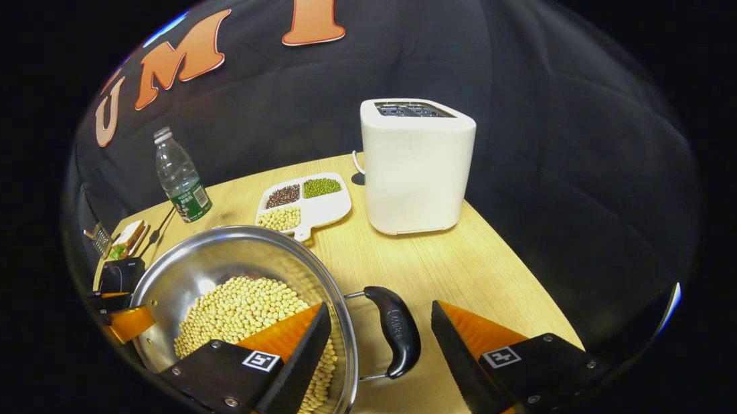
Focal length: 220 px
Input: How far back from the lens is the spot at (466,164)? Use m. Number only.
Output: 0.203
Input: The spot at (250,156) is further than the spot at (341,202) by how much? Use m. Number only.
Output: 0.193
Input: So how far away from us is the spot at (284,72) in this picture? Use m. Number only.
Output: 0.406
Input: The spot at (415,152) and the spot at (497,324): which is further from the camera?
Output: spot at (415,152)
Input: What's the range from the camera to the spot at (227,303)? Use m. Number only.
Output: 0.180
